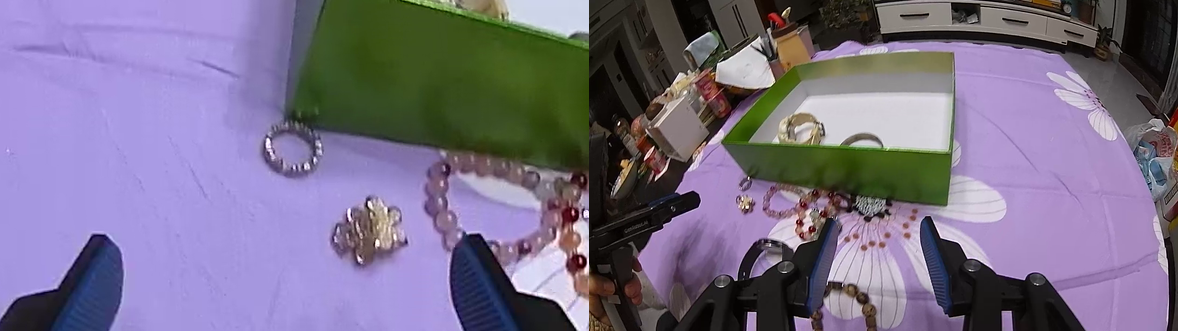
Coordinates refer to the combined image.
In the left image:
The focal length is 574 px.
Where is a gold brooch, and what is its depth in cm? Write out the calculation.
Pixel: (366, 229)
Opposite edges: (336, 252), (400, 213)
Size in the image = sqrt((400 - 336)**2 + (252 - 213)**2) = 75 px
Real size ~ 2.7 cm
Distance from the camera = focal length * real size / size in the image = 574 * 2.7 / 75 = 20.7 cm
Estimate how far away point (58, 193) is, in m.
0.18
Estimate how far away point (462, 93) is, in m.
0.20
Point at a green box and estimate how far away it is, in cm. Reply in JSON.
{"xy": [545, 78], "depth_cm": 18.9}
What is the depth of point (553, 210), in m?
0.22
